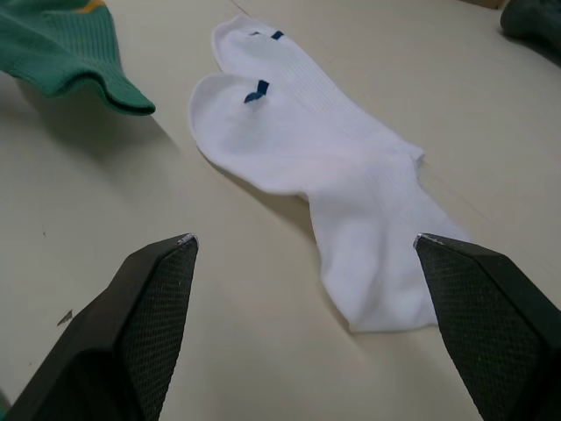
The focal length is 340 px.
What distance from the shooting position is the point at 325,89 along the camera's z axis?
0.909 ft

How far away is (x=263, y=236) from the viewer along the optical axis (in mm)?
186

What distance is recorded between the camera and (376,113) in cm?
27.5

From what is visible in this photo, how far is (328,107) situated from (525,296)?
221 mm

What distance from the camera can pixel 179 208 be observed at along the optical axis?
7.41 inches

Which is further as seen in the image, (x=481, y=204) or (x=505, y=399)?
(x=481, y=204)

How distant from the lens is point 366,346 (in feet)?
0.511

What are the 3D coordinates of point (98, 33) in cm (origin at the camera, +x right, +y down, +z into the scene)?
(-13.9, -13.4, 26.1)

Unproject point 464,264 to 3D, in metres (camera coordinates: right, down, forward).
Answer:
(0.043, 0.013, 0.078)

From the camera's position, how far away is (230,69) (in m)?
0.277

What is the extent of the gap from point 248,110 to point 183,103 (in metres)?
0.047

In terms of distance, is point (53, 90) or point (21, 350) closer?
point (21, 350)

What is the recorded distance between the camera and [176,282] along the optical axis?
8.3 centimetres

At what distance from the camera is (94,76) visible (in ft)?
0.638

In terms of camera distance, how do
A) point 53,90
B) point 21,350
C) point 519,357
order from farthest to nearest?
point 53,90, point 21,350, point 519,357

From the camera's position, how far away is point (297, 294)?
0.167 metres

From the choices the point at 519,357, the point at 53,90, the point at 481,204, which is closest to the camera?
the point at 519,357

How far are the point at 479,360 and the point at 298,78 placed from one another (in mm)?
254

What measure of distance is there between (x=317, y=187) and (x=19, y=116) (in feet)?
0.613

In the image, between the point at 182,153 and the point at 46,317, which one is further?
the point at 182,153

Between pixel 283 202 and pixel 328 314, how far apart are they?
0.071m

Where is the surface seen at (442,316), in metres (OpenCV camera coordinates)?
(0.042, 0.028, 0.087)

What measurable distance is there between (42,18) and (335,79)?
23.4 cm
